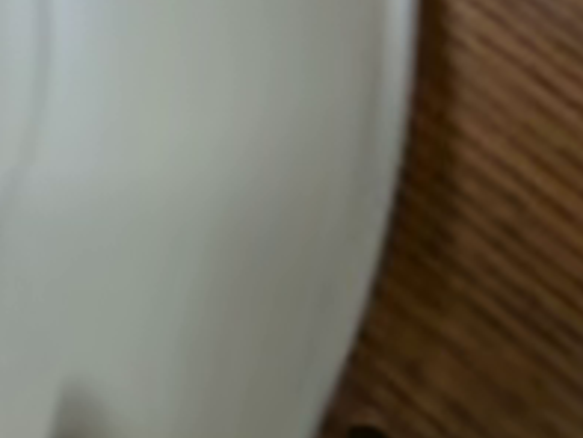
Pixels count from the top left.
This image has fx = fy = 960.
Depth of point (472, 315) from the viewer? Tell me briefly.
Along the camera's viewing axis, point (472, 315) is 0.128 m out.
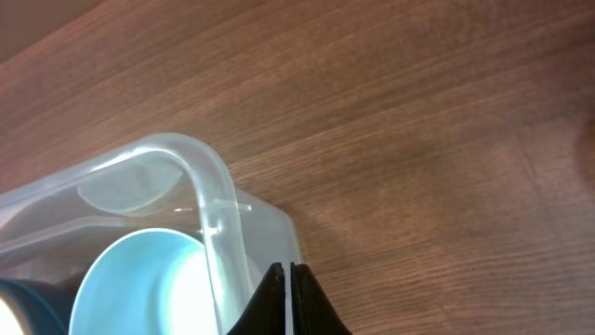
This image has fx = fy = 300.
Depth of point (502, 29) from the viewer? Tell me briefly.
Along the camera's viewing axis, point (502, 29) is 0.208 m out.
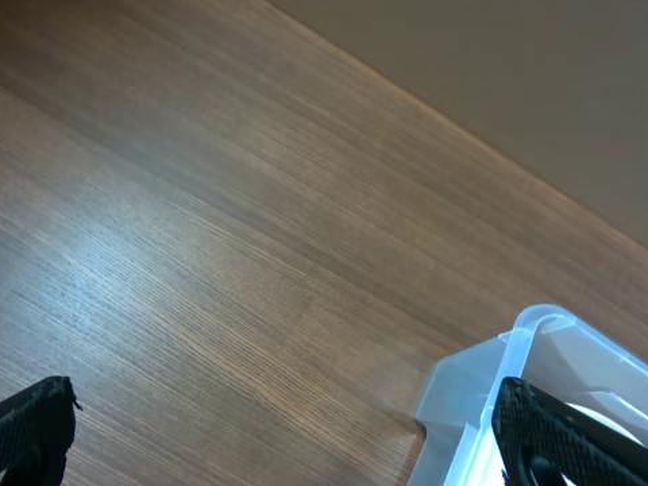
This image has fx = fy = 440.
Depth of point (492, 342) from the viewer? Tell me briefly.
Along the camera's viewing axis, point (492, 342) is 0.334 m out.
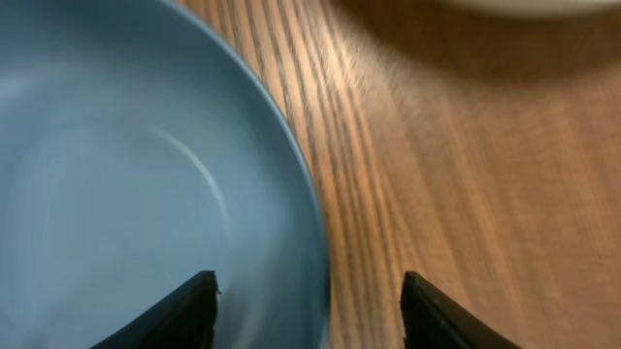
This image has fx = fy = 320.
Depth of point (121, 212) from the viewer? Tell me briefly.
Along the camera's viewing axis, point (121, 212) is 0.139 m out.
